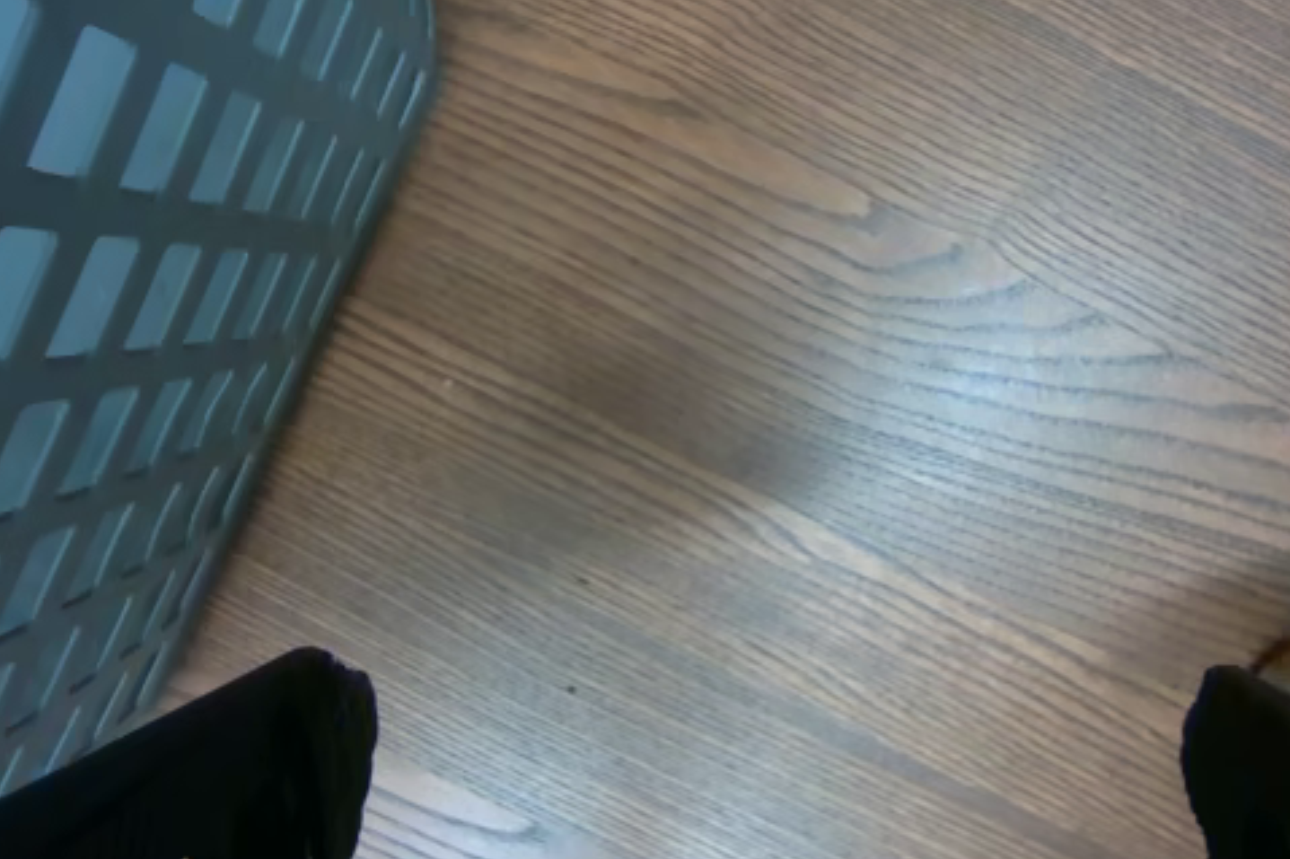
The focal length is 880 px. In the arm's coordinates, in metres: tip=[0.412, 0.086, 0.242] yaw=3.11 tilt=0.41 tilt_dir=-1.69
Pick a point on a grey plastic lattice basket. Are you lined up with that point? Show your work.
Grey plastic lattice basket: at (168, 57)
Spot straight below the gripper: (742, 449)
Gap right in the image ~ -0.113 m
Gap up in the image ~ 0.093 m
Image right, in the arm's axes = (cos(yaw), sin(yaw)) = (cos(3.11), sin(3.11)) = (-1.000, 0.032)
Image up, in the arm's axes = (-sin(yaw), cos(yaw)) = (-0.032, -1.000)
Move = gap right * image right + gap up * image up = -0.113 * (-1.000, 0.032) + 0.093 * (-0.032, -1.000) = (0.110, -0.097) m
Target = tip + move = (0.412, 0.086) + (0.110, -0.097) = (0.522, -0.011) m
Length of the move = sqrt(0.110**2 + (-0.097)**2) = 0.147 m
Lined up (within 0.02 m)? 0.147 >= 0.02, so no
